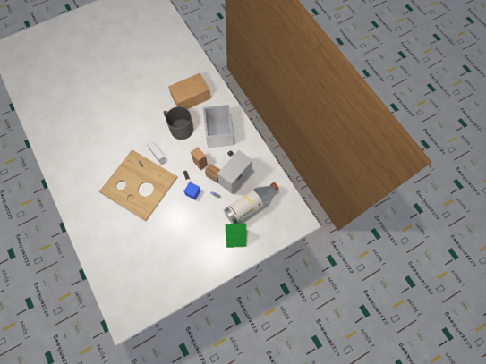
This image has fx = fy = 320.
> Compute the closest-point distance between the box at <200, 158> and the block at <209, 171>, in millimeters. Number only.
19
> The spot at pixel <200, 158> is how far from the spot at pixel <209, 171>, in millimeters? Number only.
52
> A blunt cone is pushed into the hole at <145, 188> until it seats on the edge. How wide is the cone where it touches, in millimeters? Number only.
53
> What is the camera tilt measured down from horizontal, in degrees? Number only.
68
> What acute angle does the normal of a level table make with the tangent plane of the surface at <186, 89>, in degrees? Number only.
90
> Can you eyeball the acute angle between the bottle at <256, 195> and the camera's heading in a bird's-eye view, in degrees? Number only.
51
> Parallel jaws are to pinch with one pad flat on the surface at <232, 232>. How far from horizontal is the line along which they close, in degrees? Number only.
41
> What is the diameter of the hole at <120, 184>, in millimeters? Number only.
35
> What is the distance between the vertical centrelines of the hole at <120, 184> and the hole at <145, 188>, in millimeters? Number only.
88
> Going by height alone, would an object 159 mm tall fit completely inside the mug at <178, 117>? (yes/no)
No
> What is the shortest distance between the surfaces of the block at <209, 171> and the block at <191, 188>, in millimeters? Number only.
53
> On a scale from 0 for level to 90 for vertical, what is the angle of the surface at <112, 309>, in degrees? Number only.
0
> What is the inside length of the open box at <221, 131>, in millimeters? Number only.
107
